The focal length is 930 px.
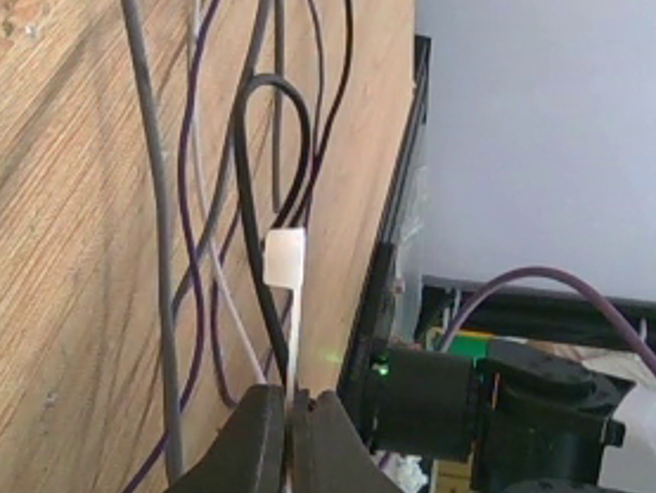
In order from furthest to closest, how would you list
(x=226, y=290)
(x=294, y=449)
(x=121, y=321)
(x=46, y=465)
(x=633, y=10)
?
(x=633, y=10) > (x=226, y=290) > (x=121, y=321) > (x=46, y=465) > (x=294, y=449)

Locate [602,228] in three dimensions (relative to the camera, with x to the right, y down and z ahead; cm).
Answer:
(23.7, -1.4, 81.5)

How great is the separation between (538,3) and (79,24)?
576 millimetres

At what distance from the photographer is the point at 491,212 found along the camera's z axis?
2.710ft

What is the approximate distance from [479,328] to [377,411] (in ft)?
1.237

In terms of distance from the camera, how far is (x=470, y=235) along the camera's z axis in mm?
849

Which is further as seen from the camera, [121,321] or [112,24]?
[121,321]

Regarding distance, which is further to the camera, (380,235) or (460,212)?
(460,212)

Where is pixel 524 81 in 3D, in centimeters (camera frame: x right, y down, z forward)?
(15.2, -12.7, 73.6)

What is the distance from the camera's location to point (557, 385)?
19.73 inches

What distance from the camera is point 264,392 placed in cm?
13.8

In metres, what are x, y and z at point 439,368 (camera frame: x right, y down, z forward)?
(0.064, 0.070, 0.533)

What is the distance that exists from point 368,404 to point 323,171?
17.4 centimetres

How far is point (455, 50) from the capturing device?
0.731 metres

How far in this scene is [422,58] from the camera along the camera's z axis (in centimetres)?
71.8

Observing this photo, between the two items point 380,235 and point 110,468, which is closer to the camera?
point 110,468

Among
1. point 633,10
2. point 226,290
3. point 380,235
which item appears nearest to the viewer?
point 226,290

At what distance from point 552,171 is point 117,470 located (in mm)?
632

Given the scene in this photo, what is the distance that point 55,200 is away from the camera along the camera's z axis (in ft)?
0.547

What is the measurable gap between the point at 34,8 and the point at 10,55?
0.010 meters

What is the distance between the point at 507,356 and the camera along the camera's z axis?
529 mm

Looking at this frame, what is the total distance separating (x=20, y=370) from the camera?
16.0 cm

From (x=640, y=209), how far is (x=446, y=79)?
0.663 ft
